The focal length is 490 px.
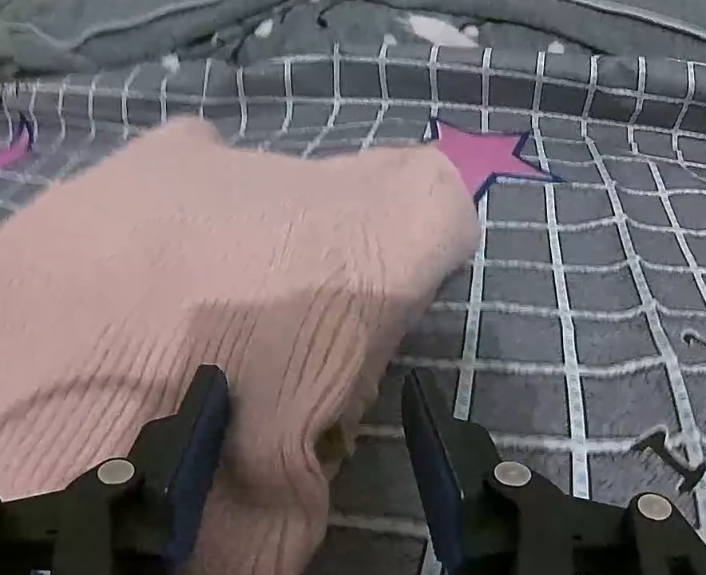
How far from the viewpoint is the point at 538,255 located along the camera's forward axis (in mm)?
246

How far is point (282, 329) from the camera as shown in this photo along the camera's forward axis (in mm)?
133

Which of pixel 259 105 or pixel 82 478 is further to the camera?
pixel 259 105

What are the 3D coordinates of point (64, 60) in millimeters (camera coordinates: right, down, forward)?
(-326, -255, 446)

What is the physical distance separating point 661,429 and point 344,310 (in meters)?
0.12

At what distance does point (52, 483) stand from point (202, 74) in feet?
1.33

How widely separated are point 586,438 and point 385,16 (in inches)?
15.06

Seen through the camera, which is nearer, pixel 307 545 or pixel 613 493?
pixel 307 545

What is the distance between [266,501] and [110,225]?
0.14 meters

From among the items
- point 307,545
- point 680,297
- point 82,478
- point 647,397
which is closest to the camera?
point 82,478

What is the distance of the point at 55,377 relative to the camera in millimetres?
117

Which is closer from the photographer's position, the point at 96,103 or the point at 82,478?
the point at 82,478

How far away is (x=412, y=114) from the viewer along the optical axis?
0.39 meters

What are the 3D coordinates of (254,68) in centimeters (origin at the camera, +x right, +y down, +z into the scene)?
(-8.6, -19.3, 39.9)

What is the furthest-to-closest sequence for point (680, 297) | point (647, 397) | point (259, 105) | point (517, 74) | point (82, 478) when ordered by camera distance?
point (259, 105)
point (517, 74)
point (680, 297)
point (647, 397)
point (82, 478)

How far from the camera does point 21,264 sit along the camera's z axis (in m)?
0.16

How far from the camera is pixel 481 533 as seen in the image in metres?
0.07

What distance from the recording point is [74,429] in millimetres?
107

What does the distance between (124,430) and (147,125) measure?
407mm

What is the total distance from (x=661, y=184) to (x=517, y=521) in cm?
30.1

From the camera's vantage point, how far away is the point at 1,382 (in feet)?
0.38

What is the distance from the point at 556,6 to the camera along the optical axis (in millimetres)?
348

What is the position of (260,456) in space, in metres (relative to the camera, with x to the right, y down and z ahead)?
(-0.020, 0.038, 0.105)
